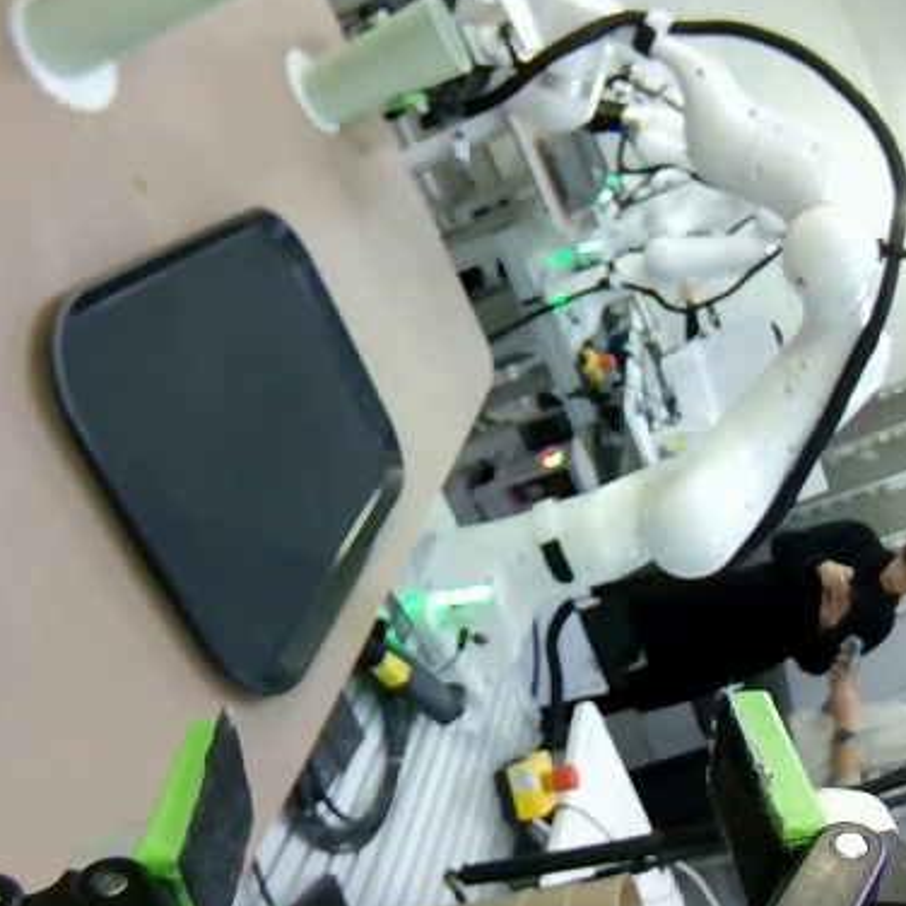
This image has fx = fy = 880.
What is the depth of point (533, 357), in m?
2.44
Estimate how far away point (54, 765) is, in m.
0.35
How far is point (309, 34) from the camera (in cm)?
92.3
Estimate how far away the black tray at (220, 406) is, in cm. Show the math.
True span ≈ 26.5 cm
Edge pixels: (147, 258), (330, 624)
Apparent span = √((330 - 147)² + (624 - 258)²) = 409 px
Distance from the camera = focal length × true span / apparent span = 880 × 26.5 / 409 = 57.0 cm
